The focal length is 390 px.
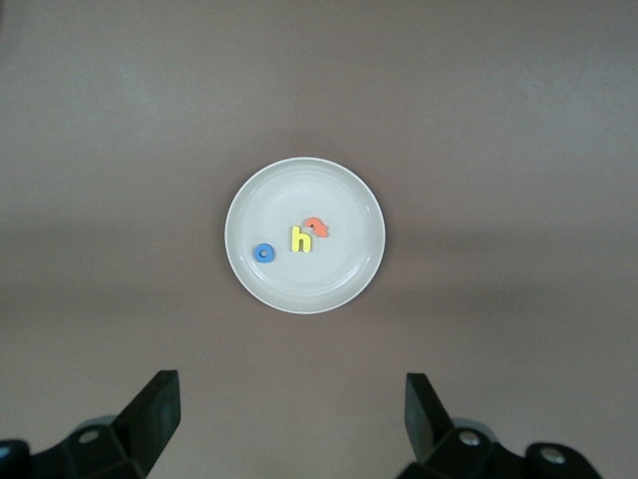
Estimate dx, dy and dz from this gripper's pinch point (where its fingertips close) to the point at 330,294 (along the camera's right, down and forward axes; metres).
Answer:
(0.023, 0.011, 0.346)

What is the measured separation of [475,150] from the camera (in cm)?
48.0

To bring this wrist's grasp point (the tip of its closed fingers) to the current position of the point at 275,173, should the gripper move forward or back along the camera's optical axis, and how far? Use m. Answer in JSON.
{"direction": "forward", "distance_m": 0.307}

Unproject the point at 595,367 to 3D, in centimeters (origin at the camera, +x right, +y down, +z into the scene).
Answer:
(39.4, 18.2, 54.8)

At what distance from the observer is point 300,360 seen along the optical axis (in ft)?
1.783

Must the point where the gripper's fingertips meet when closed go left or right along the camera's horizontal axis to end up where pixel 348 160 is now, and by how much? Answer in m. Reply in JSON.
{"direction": "right", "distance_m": 0.044}

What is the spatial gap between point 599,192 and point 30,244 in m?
0.746

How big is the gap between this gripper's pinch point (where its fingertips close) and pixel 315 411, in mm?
441

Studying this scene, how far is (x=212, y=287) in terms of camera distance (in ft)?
1.702

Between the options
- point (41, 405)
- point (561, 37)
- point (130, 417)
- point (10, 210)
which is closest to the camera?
point (130, 417)

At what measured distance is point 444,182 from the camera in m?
0.489

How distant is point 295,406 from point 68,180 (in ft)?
1.421

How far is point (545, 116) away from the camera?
1.548ft

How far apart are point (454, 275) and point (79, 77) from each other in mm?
531

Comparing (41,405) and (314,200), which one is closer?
(314,200)

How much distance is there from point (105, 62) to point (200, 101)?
12.0 centimetres

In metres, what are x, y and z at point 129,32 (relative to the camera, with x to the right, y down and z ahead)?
(-0.226, -0.245, 0.448)

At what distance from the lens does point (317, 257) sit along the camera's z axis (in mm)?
506

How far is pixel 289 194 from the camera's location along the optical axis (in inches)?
19.11

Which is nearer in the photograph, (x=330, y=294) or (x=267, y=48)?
(x=267, y=48)

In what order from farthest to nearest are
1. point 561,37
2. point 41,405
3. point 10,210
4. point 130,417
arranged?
point 41,405, point 10,210, point 561,37, point 130,417

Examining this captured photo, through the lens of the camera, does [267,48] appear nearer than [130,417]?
No

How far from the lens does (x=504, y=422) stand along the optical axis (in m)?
0.568

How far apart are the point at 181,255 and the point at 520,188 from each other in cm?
44.9

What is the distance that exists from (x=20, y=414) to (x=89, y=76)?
19.32 inches

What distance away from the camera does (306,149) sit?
0.479 m

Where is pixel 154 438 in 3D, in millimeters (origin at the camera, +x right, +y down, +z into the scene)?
(-55, 65, 126)
